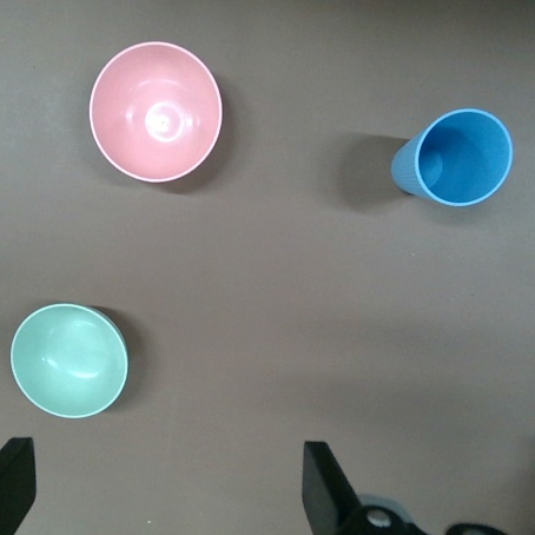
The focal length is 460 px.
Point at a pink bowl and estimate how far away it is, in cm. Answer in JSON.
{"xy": [154, 99], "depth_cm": 49.5}
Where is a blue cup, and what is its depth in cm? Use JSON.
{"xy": [455, 164], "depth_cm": 47.2}
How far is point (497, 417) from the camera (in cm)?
54.2
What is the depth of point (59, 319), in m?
0.54
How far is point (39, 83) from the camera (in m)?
0.51
